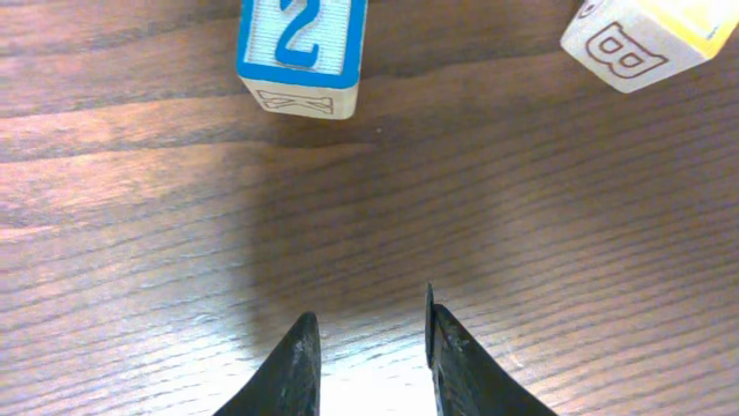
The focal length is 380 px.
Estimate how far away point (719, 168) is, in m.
0.131
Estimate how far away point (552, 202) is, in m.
0.126
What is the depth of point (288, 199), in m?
0.120
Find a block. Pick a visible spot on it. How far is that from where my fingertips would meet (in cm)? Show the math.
Where the fingertips would meet: at (365, 344), depth ≈ 9.5 cm
Block: at (301, 35), depth ≈ 9.1 cm
Forward = object depth - fingertip depth = 9.1 - 9.5 = -0.4 cm
Right of the fingertips ≈ -1.5 cm
Down from the fingertips ≈ -7.7 cm
Straight-line distance = √(forward² + right² + down²) = √((-0.4)² + (-1.5)² + (-7.7)²) = 7.9 cm
